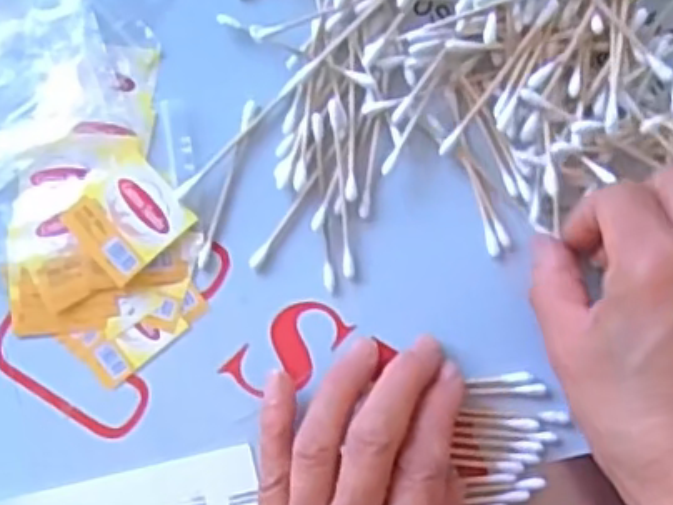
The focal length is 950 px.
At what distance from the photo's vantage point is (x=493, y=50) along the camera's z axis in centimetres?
37.7

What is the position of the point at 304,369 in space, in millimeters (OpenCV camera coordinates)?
(-14, 47, 380)

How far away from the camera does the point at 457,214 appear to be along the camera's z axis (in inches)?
15.00

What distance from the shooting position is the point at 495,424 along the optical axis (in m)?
0.37

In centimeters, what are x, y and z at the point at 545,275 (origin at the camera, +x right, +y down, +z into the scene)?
(7.8, 0.9, 35.7)

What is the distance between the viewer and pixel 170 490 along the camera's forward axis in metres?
0.38

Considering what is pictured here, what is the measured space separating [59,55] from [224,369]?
14.9cm

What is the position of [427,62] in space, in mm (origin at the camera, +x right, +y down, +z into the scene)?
(35, -75, 375)

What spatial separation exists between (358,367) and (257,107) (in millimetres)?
114

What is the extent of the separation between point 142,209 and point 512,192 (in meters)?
0.15

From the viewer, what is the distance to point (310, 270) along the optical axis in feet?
1.26

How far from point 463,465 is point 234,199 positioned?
0.463 feet

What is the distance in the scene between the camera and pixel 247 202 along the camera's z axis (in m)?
0.39

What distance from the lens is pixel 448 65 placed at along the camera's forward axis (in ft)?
1.25

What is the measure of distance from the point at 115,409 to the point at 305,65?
0.16m

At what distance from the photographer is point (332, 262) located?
382 millimetres

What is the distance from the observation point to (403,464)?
0.35 metres

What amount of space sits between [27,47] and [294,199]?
5.23 inches
